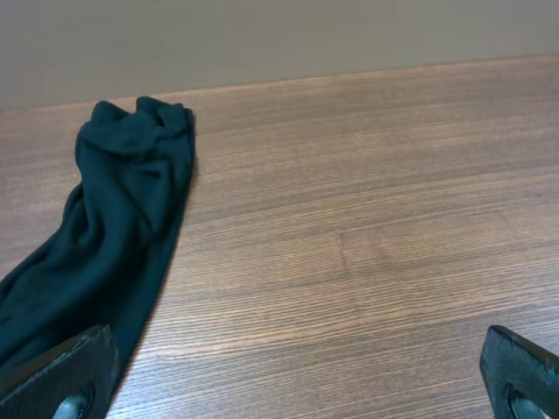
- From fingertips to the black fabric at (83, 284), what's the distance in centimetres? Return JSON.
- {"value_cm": 25.8}
